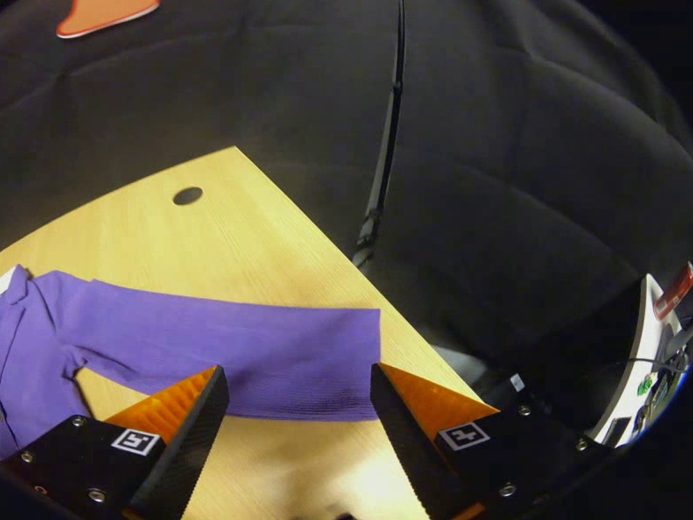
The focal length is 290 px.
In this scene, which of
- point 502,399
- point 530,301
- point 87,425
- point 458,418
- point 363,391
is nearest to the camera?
point 87,425

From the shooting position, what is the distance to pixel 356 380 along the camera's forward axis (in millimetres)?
241

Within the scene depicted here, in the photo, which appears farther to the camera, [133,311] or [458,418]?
[133,311]

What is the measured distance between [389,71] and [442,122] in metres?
0.183

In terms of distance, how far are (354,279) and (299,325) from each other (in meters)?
0.092

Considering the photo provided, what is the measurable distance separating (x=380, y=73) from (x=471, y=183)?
1.179 ft

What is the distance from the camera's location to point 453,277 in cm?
82.3

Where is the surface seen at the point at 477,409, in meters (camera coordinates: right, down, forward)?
(0.056, 0.067, 0.090)

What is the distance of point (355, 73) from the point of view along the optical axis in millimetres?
488

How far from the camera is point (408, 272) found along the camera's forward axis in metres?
0.943

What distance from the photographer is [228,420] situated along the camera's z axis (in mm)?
198

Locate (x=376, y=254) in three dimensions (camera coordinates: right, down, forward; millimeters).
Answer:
(109, -22, 1002)

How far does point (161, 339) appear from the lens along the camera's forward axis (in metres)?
0.240

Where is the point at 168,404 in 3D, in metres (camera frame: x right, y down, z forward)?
(-0.071, 0.071, 0.088)

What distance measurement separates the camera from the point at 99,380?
18.6cm

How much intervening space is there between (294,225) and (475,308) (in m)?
0.685

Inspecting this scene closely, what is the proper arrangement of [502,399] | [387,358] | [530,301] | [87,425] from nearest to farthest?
1. [87,425]
2. [387,358]
3. [502,399]
4. [530,301]

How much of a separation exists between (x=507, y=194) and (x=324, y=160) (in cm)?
45.4

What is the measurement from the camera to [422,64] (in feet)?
1.626

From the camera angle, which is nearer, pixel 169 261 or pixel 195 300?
pixel 195 300

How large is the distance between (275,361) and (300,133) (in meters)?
0.535

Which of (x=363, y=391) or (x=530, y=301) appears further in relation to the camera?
(x=530, y=301)

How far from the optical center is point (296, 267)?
33.3cm
